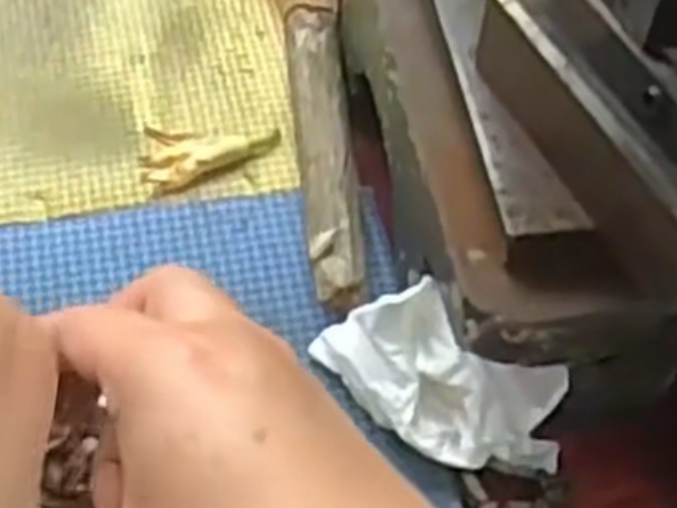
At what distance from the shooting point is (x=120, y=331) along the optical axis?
0.281 meters

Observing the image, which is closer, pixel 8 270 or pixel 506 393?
pixel 506 393

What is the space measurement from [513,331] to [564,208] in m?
0.033

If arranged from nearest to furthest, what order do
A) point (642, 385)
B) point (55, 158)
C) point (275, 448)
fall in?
point (275, 448)
point (642, 385)
point (55, 158)

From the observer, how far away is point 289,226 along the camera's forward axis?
0.394 meters

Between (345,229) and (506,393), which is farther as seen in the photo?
(345,229)

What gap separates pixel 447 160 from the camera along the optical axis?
0.328 meters

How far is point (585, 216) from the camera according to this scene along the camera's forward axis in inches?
11.96

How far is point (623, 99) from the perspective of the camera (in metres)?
0.308

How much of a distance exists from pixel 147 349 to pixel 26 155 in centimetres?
15.6

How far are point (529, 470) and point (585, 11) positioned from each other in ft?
0.422

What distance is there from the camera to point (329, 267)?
0.364 meters

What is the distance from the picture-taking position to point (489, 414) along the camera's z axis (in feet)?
1.076

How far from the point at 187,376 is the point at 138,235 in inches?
5.24

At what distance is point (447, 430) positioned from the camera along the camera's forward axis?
344 mm

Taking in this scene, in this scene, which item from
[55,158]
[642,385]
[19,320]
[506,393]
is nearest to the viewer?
[19,320]

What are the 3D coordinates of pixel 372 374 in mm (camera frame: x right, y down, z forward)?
(10, 34, 345)

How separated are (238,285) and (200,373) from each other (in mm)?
116

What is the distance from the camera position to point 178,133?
41.3 cm

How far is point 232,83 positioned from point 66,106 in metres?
0.059

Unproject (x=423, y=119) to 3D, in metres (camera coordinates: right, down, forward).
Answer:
(0.024, -0.038, 0.338)

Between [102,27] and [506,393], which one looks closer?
[506,393]

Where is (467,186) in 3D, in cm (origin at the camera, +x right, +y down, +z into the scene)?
(3.4, -1.8, 32.1)
